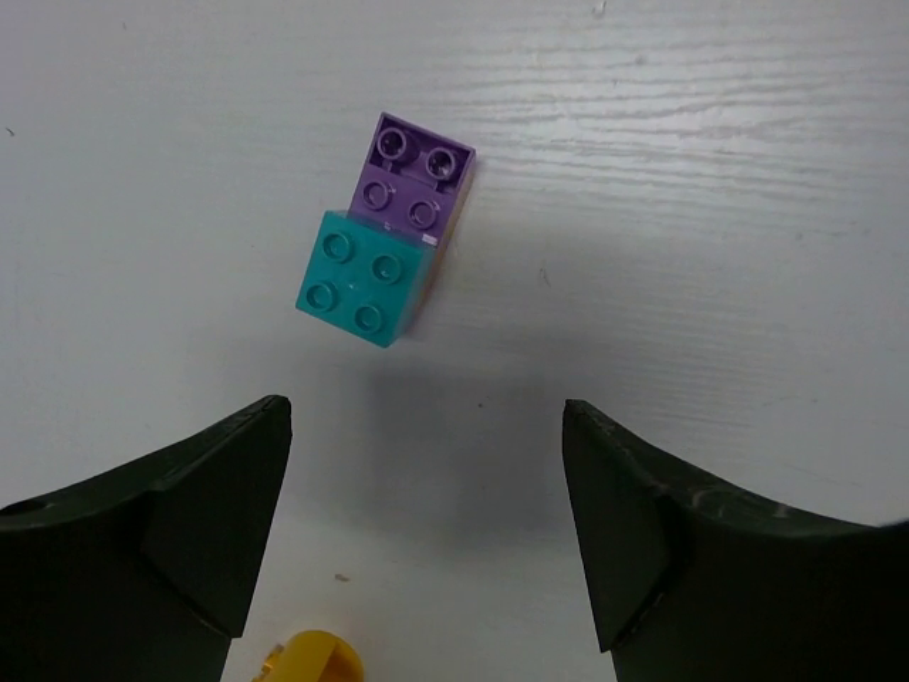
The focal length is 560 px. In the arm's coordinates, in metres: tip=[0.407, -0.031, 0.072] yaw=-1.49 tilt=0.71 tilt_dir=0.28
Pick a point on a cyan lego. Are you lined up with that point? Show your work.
Cyan lego: pixel (364, 280)
Spot straight below the gripper: (456, 363)
Offset right in the picture ~ -0.021 m
Offset up in the picture ~ 0.033 m
Picture right, in the arm's axes = (cos(yaw), sin(yaw)) = (cos(-1.49), sin(-1.49)) = (0.081, -0.997)
Picture up, in the arm's axes = (-sin(yaw), cos(yaw)) = (0.997, 0.081)
Move = offset right * picture right + offset up * picture up = -0.021 * (0.081, -0.997) + 0.033 * (0.997, 0.081) = (0.031, 0.024) m
Goal = tip + move = (0.407, -0.031) + (0.031, 0.024) = (0.438, -0.007) m
Length of the move = sqrt(0.031**2 + 0.024**2) = 0.039 m
Lined up (within 0.02 m)? 0.039 >= 0.02, so no
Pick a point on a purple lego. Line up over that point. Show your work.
Purple lego: pixel (415, 176)
Spot straight below the gripper: (456, 363)
Offset right in the picture ~ -0.010 m
Offset up in the picture ~ 0.064 m
Picture right, in the arm's axes = (cos(yaw), sin(yaw)) = (cos(-1.49), sin(-1.49)) = (0.081, -0.997)
Picture up, in the arm's axes = (-sin(yaw), cos(yaw)) = (0.997, 0.081)
Move = offset right * picture right + offset up * picture up = -0.010 * (0.081, -0.997) + 0.064 * (0.997, 0.081) = (0.063, 0.015) m
Goal = tip + move = (0.407, -0.031) + (0.063, 0.015) = (0.470, -0.016) m
Length of the move = sqrt(0.063**2 + 0.015**2) = 0.065 m
Lined up already (within 0.02 m)? 0.065 >= 0.02, so no
